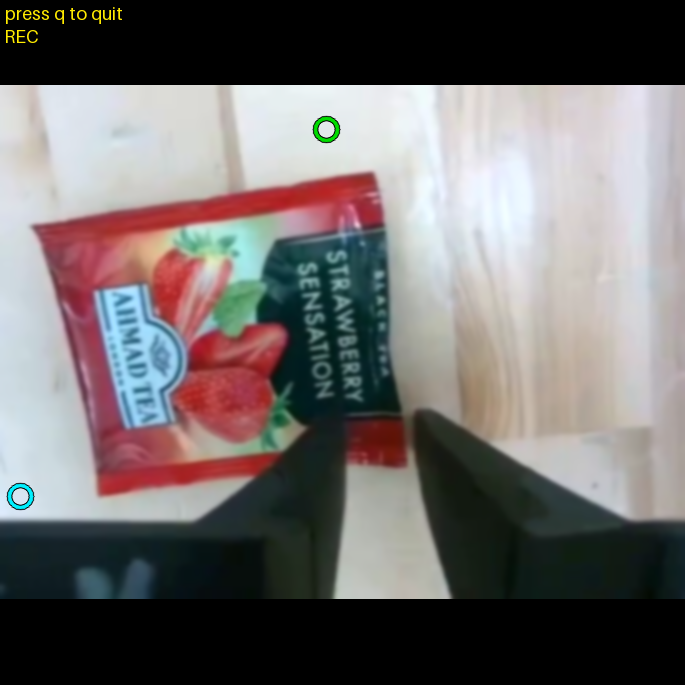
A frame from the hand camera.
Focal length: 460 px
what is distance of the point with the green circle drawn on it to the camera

It's about 87 millimeters away.

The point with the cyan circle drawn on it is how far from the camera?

The camera is 99 millimeters from the point with the cyan circle drawn on it.

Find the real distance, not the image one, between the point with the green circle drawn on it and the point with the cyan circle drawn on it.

I get 100 millimeters.

